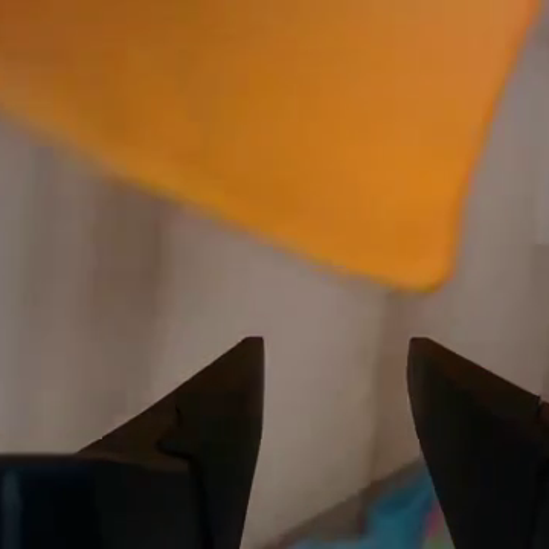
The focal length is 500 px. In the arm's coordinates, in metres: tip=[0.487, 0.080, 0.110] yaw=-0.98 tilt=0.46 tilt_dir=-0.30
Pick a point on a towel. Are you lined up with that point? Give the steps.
Towel: at (267, 107)
Going straight down, the gripper lands at: (230, 306)
Offset right in the picture ≈ 0.015 m
Offset up in the picture ≈ 0.085 m
Picture right, in the arm's axes = (cos(yaw), sin(yaw)) = (cos(-0.98), sin(-0.98)) = (0.557, -0.830)
Picture up, in the arm's axes = (-sin(yaw), cos(yaw)) = (0.830, 0.557)
Move = offset right × picture right + offset up × picture up = 0.015 × (0.557, -0.830) + 0.085 × (0.830, 0.557) = (0.079, 0.035) m
Target = tip + move = (0.487, 0.080) + (0.079, 0.035) = (0.566, 0.115) m
Distance to move = √(0.079² + 0.035²) = 0.086 m
Lined up (within 0.02 m)? 0.086 ≥ 0.02, so no
